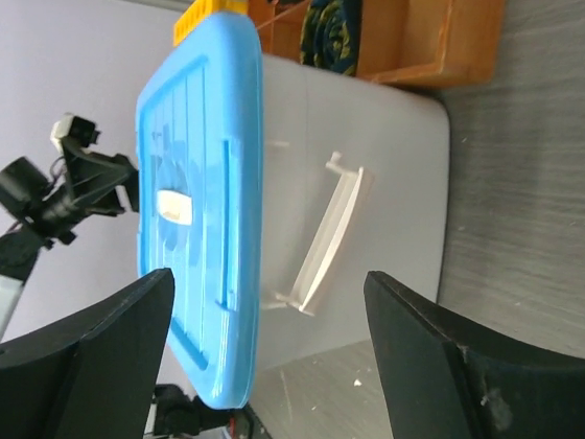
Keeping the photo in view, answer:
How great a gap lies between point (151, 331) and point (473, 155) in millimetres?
259

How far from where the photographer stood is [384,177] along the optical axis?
0.915ft

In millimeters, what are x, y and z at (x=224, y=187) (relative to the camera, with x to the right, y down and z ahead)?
(-37, -17, 220)

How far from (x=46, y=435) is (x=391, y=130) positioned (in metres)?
0.26

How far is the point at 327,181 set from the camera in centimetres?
25.4

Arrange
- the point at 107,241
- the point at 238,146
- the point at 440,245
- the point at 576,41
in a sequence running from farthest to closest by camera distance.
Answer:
1. the point at 107,241
2. the point at 440,245
3. the point at 576,41
4. the point at 238,146

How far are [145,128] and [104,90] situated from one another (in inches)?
18.55

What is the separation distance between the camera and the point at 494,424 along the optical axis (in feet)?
0.21

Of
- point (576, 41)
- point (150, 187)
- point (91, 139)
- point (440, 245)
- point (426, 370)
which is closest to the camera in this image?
point (426, 370)

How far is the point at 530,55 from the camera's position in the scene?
0.26 meters

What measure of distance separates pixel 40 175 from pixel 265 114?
0.49 meters

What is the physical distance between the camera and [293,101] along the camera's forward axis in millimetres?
239

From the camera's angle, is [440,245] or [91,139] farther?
[91,139]

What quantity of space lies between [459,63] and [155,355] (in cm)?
24.9

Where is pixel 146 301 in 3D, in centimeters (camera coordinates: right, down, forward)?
(-4.2, 2.4, 11.6)

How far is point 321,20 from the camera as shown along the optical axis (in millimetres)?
380

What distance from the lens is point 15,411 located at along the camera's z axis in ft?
0.19

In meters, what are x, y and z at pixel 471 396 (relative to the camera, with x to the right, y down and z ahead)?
(0.030, 0.030, 0.070)

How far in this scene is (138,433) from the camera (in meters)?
0.11

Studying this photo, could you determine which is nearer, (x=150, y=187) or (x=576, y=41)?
(x=576, y=41)

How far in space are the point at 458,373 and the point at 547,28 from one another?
0.26 meters

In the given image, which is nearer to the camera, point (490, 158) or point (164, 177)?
point (490, 158)

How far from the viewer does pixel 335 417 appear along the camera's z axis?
17.93 inches
